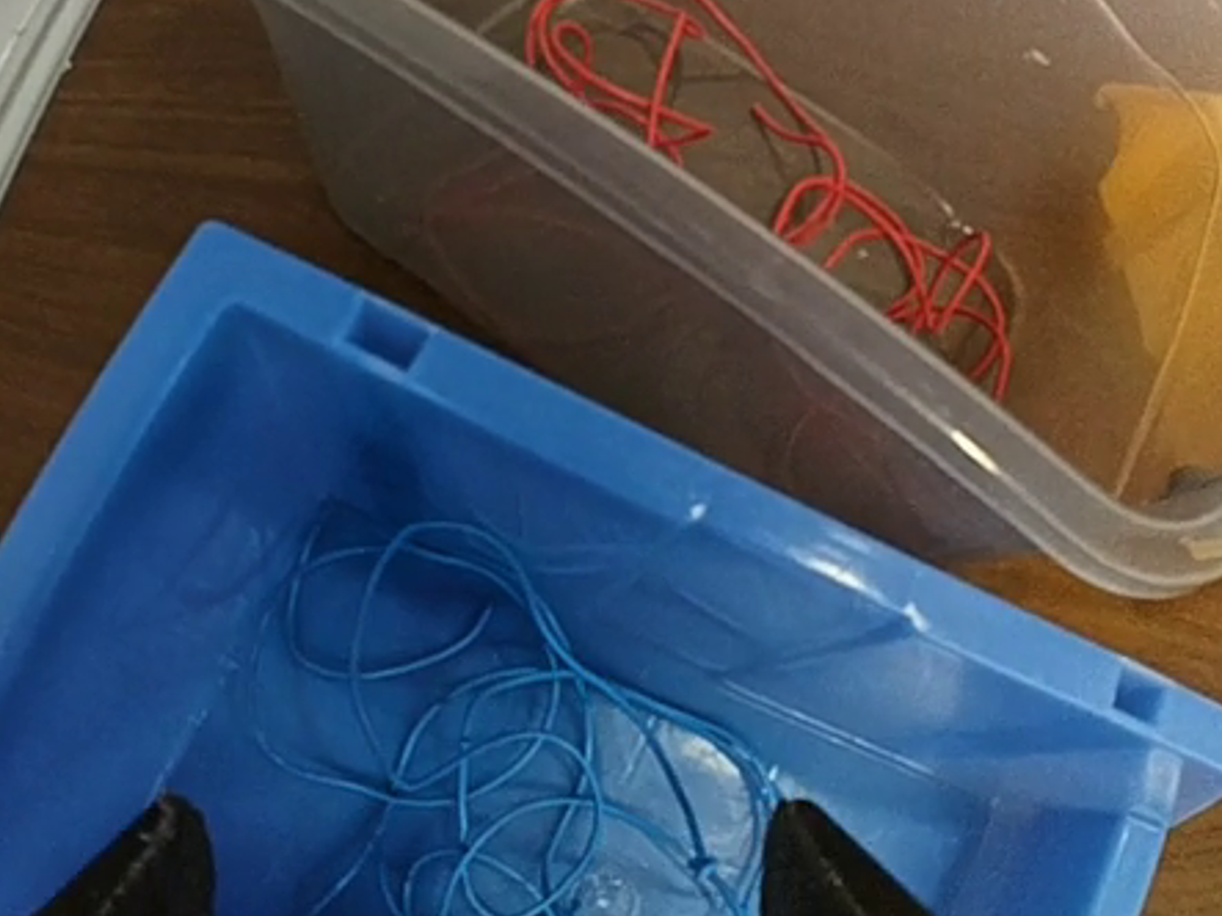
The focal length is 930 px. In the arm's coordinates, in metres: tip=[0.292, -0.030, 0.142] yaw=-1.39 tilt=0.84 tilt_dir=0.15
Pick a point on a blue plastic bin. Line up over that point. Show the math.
Blue plastic bin: at (150, 594)
Going straight down, the gripper lands at: (470, 800)
Gap right in the image ~ -0.058 m
Gap up in the image ~ 0.037 m
Image right, in the arm's axes = (cos(yaw), sin(yaw)) = (cos(-1.39), sin(-1.39)) = (0.180, -0.984)
Image up, in the arm's axes = (-sin(yaw), cos(yaw)) = (0.984, 0.180)
Move = gap right * image right + gap up * image up = -0.058 * (0.180, -0.984) + 0.037 * (0.984, 0.180) = (0.026, 0.064) m
Target = tip + move = (0.292, -0.030) + (0.026, 0.064) = (0.318, 0.034) m
Length of the move = sqrt(0.026**2 + 0.064**2) = 0.069 m
Lined up already (within 0.02 m)? 0.069 >= 0.02, so no
